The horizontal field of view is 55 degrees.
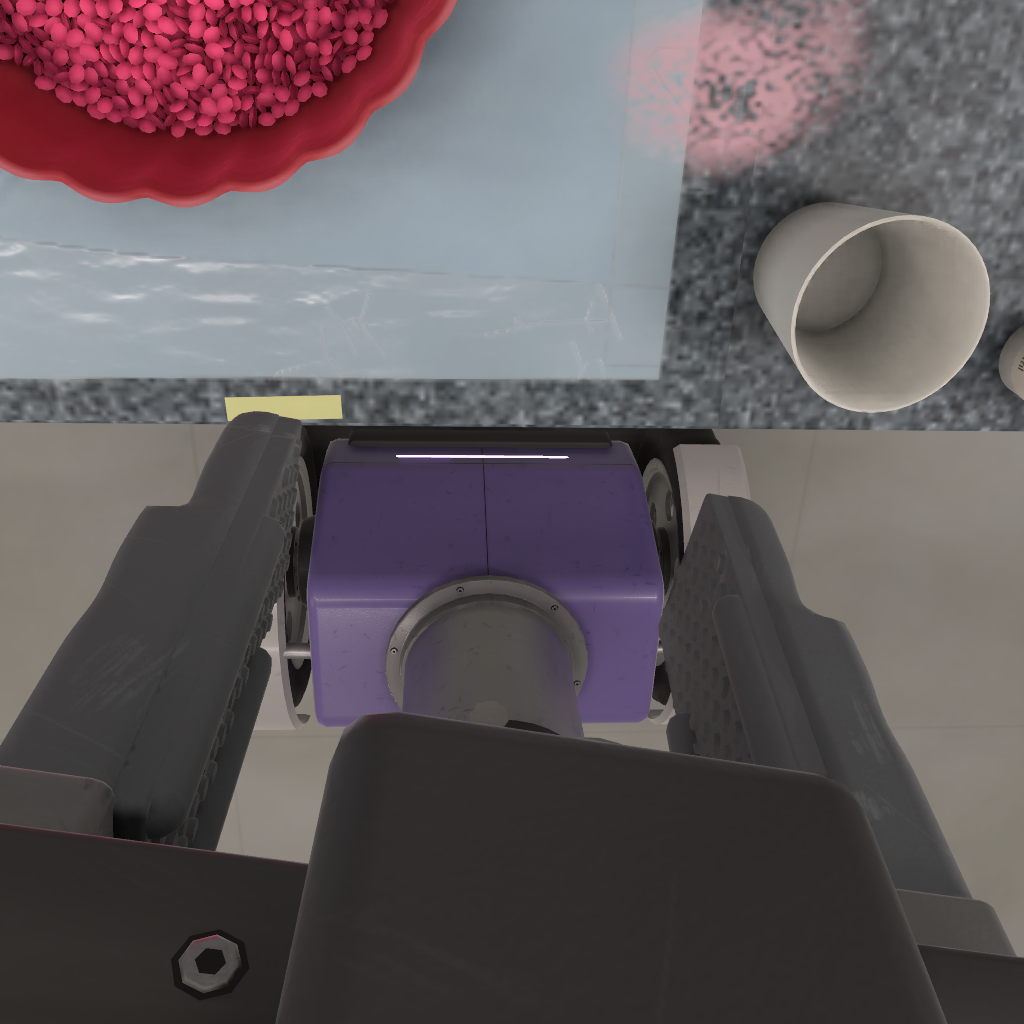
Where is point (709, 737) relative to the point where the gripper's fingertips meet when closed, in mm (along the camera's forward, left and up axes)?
(-27, -30, -28)

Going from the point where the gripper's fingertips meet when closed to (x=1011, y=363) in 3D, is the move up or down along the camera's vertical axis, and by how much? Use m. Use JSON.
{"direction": "up", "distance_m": 0.068}

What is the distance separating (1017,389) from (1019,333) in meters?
0.03

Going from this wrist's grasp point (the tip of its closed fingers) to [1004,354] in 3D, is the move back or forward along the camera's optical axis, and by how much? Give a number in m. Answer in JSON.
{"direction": "forward", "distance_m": 0.276}

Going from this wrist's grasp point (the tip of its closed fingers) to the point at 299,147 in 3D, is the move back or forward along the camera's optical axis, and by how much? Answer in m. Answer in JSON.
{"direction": "forward", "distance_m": 0.172}

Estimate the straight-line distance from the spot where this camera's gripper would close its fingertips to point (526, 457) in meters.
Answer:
0.91

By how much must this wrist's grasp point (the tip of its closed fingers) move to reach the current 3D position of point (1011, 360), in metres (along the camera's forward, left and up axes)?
(0.271, -0.222, 0.069)

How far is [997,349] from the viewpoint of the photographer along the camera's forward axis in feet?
1.44

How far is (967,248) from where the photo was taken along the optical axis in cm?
34.3

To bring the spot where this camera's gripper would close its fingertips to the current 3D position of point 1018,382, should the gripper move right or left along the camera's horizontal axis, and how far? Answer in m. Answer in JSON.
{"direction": "right", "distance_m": 0.223}

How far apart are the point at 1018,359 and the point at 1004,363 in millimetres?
11

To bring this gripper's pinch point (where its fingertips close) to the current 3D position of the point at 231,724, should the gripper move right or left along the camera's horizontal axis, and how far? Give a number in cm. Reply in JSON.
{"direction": "left", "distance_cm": 3.2}

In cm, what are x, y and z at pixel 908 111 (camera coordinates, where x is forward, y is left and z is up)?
(39.1, -15.9, 16.0)

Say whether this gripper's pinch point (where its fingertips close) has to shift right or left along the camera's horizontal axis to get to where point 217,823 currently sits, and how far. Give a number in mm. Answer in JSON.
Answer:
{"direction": "left", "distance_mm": 31}

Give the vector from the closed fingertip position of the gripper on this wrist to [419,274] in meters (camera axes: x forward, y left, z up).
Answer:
(0.249, 0.035, 0.102)

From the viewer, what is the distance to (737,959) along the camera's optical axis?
1.81 inches

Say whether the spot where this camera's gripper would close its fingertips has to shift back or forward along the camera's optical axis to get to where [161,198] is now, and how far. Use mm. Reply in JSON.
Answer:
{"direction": "forward", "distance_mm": 169}

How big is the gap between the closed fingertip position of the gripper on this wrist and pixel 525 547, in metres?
0.80

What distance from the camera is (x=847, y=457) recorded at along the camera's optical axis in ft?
4.26

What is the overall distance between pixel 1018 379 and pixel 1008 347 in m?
0.02
